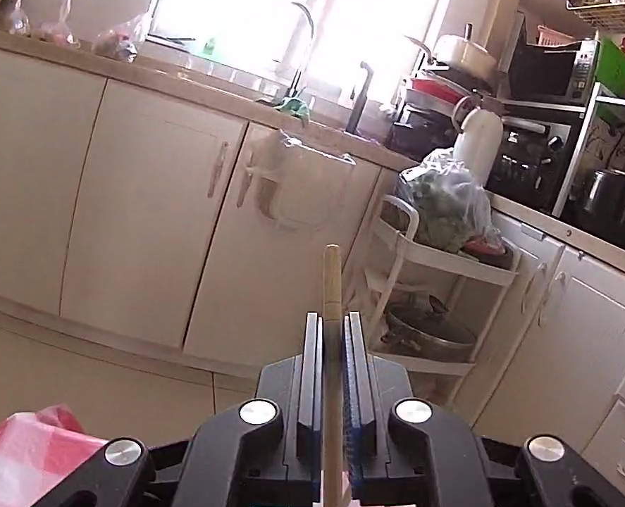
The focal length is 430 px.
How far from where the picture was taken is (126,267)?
1.07 metres

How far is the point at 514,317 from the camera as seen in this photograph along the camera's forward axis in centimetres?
102.9

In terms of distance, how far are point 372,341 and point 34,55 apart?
43.01 inches

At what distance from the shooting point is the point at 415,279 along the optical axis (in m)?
1.21

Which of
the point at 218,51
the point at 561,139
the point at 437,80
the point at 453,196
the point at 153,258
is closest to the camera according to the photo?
the point at 453,196

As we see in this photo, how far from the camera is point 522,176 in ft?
4.24

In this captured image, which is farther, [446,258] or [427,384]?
[427,384]

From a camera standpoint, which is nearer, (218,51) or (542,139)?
(542,139)

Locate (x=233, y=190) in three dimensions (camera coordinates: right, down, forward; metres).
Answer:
(-0.195, -0.154, 1.051)

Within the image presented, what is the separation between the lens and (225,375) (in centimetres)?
128.2

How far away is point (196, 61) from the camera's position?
1.42 m

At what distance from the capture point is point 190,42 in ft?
4.64

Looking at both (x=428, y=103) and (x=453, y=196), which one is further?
(x=428, y=103)

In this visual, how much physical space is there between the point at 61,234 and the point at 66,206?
7.9cm

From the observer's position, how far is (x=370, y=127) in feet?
5.33

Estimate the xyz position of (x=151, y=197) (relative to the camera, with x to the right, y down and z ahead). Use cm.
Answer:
(-40.0, -13.3, 101.6)

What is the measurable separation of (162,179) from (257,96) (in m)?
0.63

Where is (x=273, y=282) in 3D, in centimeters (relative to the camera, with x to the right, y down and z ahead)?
(-10.5, 7.8, 115.7)

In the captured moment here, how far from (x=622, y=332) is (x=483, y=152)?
2.337ft

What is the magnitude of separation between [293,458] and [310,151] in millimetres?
879

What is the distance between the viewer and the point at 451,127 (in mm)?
1318

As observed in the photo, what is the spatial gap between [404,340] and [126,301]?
2.421 feet

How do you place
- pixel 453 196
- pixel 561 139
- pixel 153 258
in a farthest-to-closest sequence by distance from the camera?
pixel 561 139, pixel 153 258, pixel 453 196
